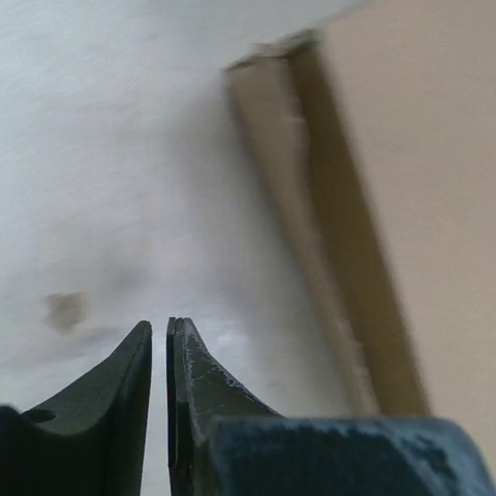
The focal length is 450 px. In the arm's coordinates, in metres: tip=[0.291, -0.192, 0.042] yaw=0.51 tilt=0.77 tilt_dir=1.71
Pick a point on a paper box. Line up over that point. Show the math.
Paper box: at (489, 208)
Where the gripper would land: (143, 302)
Offset right in the image ≈ 0.120 m
Offset up in the image ≈ 0.039 m
Image right, in the arm's axes = (cos(yaw), sin(yaw)) = (cos(0.51), sin(0.51)) = (0.873, 0.488)
Image up, in the arm's axes = (-sin(yaw), cos(yaw)) = (-0.488, 0.873)
Move = offset right · image right + offset up · image up = 0.120 · (0.873, 0.488) + 0.039 · (-0.488, 0.873) = (0.086, 0.093) m
New position = tip + move = (0.291, -0.192) + (0.086, 0.093) = (0.377, -0.099) m
Length of the move = √(0.086² + 0.093²) = 0.127 m
Lined up to begin with (within 0.02 m)? 0.127 ≥ 0.02, so no
